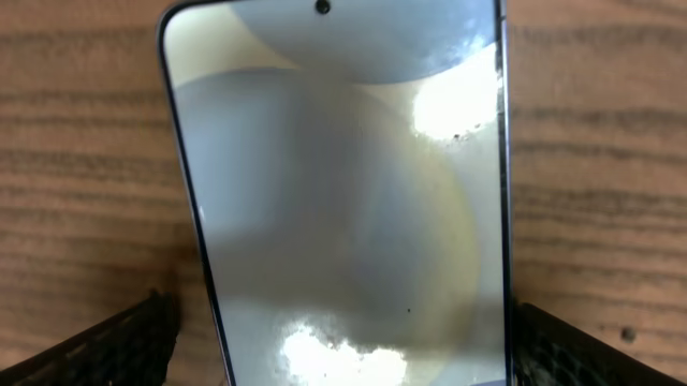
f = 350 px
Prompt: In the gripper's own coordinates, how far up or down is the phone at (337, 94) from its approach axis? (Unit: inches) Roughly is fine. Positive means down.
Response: -2

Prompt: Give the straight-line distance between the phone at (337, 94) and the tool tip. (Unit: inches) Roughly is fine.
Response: 2

